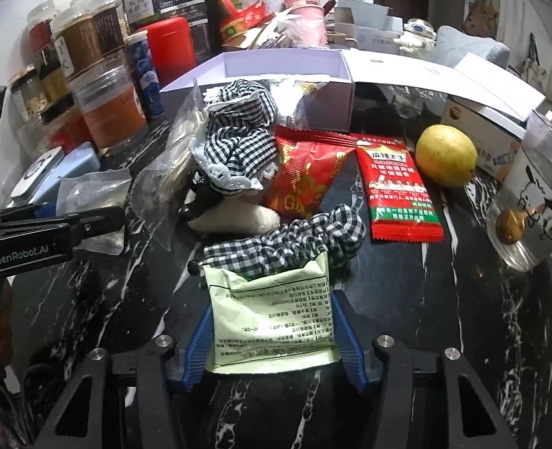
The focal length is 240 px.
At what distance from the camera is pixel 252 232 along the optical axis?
144 mm

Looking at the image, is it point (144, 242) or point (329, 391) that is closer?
point (329, 391)

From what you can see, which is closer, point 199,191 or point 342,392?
point 342,392

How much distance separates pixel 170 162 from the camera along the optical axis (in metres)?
0.116

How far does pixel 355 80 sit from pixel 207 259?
20.9cm

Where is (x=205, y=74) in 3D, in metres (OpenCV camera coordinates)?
(-0.115, -0.247, 0.323)

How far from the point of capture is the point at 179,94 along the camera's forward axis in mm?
230

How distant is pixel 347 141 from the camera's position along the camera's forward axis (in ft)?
0.449

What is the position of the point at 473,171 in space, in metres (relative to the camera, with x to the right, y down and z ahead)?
(0.162, -0.045, 0.143)

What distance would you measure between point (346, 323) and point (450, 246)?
11.7 centimetres

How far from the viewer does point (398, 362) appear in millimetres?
59

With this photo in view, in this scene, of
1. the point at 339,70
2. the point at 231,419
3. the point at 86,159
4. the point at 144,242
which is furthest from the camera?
the point at 339,70

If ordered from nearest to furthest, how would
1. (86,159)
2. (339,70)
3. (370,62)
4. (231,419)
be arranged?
(231,419), (86,159), (370,62), (339,70)

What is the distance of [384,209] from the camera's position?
0.155 m

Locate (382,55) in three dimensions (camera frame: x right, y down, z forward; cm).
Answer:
(17.3, -27.8, 28.7)

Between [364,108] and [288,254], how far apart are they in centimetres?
26.3

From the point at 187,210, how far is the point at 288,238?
0.187 ft

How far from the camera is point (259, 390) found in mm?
98

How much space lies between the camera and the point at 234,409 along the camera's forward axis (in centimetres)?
9.1

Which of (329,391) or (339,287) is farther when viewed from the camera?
(339,287)

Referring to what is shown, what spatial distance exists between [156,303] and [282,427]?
0.103 m

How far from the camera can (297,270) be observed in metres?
0.103

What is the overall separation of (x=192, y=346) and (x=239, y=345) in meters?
0.033
